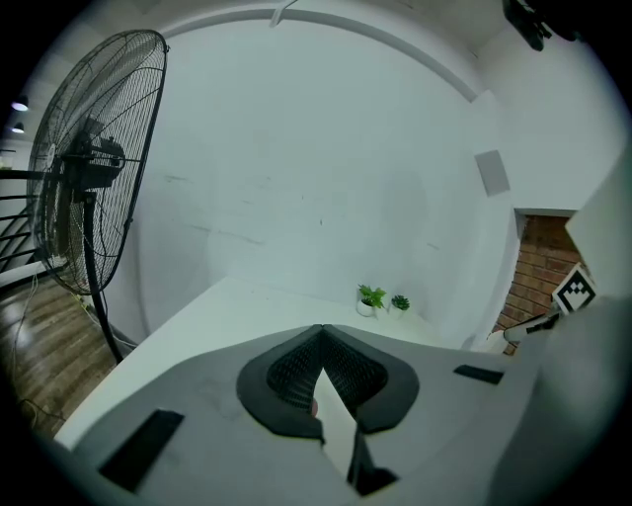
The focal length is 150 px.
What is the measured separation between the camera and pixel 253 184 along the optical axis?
0.404m

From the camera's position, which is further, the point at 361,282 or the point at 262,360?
the point at 361,282

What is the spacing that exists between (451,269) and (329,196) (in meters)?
0.628

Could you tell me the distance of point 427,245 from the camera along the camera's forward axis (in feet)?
1.641

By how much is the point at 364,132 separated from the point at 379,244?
0.386m

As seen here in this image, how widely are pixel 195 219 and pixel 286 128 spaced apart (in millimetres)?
412

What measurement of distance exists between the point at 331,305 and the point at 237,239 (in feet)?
1.188

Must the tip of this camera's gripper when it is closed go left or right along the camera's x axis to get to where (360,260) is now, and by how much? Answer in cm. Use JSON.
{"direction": "right", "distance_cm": 13.6}

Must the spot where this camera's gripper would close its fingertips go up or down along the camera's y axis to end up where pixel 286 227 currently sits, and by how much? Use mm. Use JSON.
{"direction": "up", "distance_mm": 129}

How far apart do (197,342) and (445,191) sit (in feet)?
2.884

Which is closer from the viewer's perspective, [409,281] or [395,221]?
[395,221]

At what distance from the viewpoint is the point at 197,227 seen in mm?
403

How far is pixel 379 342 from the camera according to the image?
3.08 inches

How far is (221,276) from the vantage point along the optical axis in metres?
0.437

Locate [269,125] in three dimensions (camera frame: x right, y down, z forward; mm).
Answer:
(-152, -406, 374)

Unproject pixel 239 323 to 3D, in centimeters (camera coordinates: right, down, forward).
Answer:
(-16.0, 14.6, 27.0)

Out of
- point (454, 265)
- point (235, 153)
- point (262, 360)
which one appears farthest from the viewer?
point (454, 265)

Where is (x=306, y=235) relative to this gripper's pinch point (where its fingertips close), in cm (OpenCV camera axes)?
(-4.0, -10.6, 33.8)

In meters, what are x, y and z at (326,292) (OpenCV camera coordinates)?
(0.030, 0.130, 0.484)

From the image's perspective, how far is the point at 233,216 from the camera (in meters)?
0.413

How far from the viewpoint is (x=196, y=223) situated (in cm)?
40.0

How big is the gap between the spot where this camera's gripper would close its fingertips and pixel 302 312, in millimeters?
299

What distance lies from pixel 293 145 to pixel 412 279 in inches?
24.66

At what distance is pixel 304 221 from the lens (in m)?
0.441

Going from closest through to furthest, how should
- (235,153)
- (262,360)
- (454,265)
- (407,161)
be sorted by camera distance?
(262,360) → (235,153) → (407,161) → (454,265)

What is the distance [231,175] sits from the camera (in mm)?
390

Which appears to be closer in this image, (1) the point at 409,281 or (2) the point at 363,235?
(2) the point at 363,235
